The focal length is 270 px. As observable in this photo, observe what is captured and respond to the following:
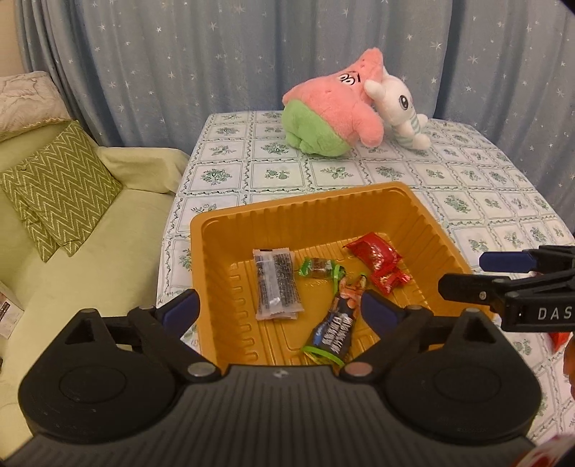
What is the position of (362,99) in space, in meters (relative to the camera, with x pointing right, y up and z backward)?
(0.147, 0.231, -0.428)

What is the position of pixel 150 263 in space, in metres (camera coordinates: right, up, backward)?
(-0.384, -0.105, -0.724)

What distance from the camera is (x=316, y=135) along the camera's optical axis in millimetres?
423

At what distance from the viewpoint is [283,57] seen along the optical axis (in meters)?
0.720

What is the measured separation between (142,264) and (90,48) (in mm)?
888

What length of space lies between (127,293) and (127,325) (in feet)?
2.304

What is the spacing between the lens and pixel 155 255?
744mm

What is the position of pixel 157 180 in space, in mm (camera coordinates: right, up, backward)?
(-451, 172, -906)

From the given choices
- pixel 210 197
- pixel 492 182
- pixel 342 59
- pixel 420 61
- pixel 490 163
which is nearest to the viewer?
pixel 210 197

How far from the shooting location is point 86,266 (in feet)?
2.305

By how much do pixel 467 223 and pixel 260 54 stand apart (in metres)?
0.707

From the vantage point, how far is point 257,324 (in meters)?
0.266

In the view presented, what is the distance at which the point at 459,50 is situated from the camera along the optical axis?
534mm

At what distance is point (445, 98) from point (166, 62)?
92.3 cm

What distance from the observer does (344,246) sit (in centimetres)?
32.0

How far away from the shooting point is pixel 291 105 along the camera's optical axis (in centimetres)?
43.8

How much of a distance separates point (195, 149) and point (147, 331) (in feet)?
1.570

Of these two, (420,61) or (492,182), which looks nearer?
(492,182)

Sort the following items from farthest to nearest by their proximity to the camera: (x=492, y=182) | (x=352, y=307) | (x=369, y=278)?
(x=492, y=182) > (x=369, y=278) > (x=352, y=307)

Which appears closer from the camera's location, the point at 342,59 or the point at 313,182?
the point at 313,182

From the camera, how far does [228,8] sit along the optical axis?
56.3cm

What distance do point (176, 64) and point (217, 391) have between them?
94.5 cm

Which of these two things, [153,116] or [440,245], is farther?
[153,116]
